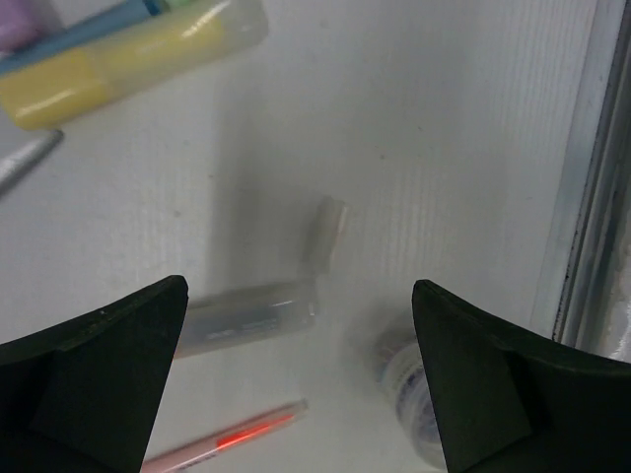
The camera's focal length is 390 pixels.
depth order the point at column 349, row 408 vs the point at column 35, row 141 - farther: point at column 349, row 408
